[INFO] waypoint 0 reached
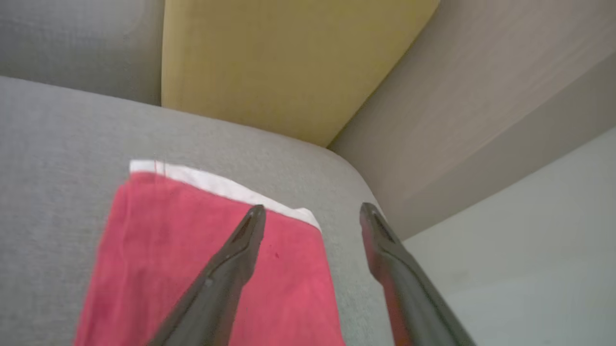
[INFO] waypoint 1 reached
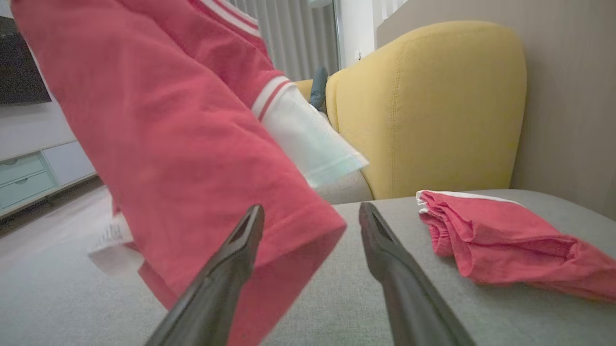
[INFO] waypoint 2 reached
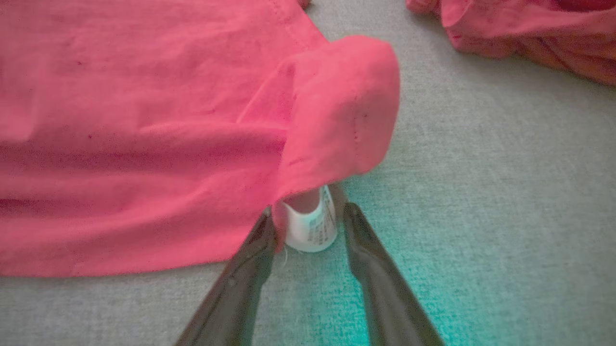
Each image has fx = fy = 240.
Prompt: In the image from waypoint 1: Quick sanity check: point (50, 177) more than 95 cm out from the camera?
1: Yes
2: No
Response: 1

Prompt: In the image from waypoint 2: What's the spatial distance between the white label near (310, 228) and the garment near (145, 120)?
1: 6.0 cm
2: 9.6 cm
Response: 2

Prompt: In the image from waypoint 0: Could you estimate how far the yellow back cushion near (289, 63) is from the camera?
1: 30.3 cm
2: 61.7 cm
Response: 1

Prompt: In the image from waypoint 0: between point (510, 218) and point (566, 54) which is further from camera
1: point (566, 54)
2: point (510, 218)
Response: 2

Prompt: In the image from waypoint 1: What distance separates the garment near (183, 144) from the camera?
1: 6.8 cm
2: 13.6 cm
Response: 2

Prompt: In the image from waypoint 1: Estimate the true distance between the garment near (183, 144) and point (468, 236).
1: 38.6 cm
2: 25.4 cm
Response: 2

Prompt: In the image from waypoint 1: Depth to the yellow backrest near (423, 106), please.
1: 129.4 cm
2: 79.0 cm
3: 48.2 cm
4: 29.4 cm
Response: 3

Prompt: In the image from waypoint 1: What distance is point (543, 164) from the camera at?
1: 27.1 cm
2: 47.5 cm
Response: 2

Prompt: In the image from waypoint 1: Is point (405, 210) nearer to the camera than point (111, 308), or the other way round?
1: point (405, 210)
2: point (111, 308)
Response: 2

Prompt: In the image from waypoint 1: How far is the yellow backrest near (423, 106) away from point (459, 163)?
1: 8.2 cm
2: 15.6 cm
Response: 2

